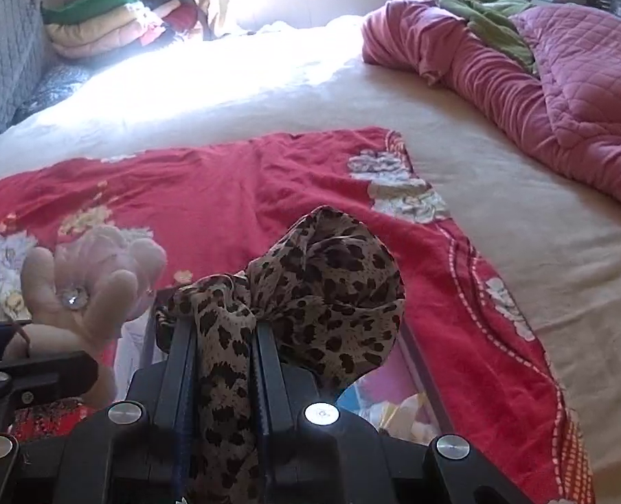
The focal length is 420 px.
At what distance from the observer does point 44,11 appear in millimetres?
1508

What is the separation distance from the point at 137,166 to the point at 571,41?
37.60 inches

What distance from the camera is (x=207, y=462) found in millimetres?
102

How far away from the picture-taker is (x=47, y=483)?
0.06 m

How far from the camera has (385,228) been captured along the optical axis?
48.6cm

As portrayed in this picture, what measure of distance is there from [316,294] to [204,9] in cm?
273.1

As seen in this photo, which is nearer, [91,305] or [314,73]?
[91,305]

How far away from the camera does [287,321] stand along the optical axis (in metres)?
0.13

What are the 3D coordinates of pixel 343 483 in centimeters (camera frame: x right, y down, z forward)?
(0.7, 3.9, 6.4)

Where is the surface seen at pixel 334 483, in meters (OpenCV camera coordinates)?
(0.006, 0.040, 0.066)

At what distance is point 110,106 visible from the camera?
108.8cm

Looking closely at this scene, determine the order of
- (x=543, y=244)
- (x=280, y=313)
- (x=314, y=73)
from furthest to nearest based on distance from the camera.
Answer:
(x=314, y=73)
(x=543, y=244)
(x=280, y=313)

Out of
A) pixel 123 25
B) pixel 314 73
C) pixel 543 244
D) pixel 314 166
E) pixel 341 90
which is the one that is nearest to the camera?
pixel 543 244

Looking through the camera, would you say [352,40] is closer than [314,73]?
No

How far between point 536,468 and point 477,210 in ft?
1.19

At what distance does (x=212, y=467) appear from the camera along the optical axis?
10.1cm

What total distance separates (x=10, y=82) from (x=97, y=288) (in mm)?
1585

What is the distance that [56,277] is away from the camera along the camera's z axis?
178mm

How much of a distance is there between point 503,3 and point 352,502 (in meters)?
1.50

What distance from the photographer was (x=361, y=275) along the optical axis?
0.14 m

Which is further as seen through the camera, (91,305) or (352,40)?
(352,40)

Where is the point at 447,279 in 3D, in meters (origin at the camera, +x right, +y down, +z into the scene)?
(0.142, 0.029, 0.420)

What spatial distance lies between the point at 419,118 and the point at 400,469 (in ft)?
2.68
